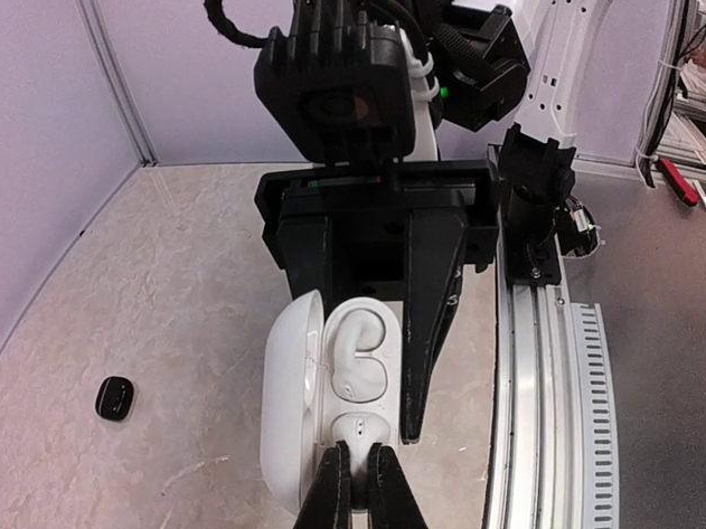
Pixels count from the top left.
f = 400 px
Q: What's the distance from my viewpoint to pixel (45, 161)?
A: 55 centimeters.
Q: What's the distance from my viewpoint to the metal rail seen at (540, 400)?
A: 34 centimeters.
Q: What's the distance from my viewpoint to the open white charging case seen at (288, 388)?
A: 10 centimeters.
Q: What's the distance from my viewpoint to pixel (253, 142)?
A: 75 centimeters.
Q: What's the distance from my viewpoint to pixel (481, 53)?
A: 20 centimeters.
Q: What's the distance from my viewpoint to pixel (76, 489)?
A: 31 centimeters.
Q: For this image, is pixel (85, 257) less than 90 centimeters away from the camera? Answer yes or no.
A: Yes.
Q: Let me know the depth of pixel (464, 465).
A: 31 centimeters.
